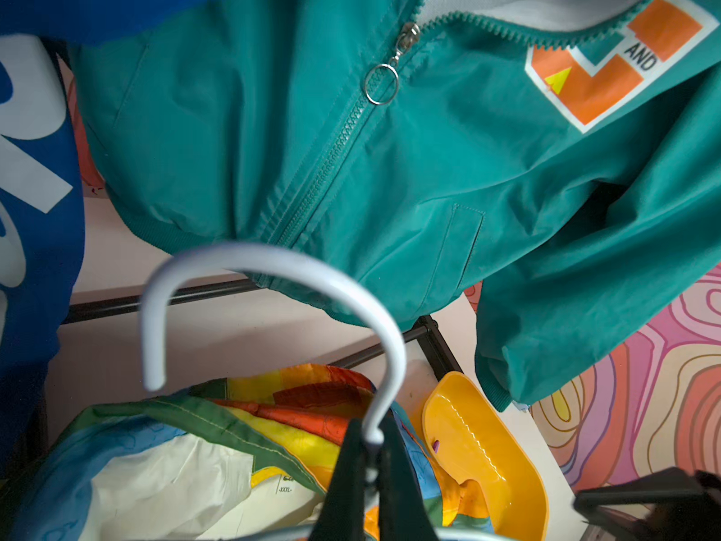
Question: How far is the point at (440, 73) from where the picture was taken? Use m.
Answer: Around 0.168 meters.

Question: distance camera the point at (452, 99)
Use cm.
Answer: Around 17.5 centimeters.

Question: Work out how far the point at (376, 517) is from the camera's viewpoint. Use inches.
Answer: Around 7.6 inches.

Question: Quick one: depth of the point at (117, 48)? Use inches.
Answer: Around 5.9 inches.

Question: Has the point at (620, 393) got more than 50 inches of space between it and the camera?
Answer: No.

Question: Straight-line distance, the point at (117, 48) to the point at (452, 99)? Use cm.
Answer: Around 17.5 centimeters.

